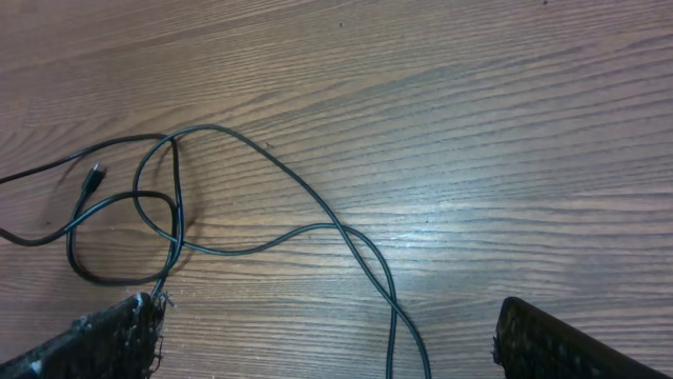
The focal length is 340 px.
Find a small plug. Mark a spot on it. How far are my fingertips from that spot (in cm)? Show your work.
Where the fingertips would meet: at (332, 313), depth ~ 9.5 cm
Small plug: at (97, 173), depth ~ 35.3 cm
Forward = object depth - fingertip depth = 35.3 - 9.5 = 25.8 cm
Right of the fingertips ~ -24.7 cm
Down from the fingertips ~ -5.0 cm
Straight-line distance = sqrt(forward**2 + right**2 + down**2) = sqrt(25.8**2 + (-24.7)**2 + (-5.0)**2) = 36.1 cm
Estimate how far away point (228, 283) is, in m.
0.296
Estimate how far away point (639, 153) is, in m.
0.244
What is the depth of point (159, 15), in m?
0.393
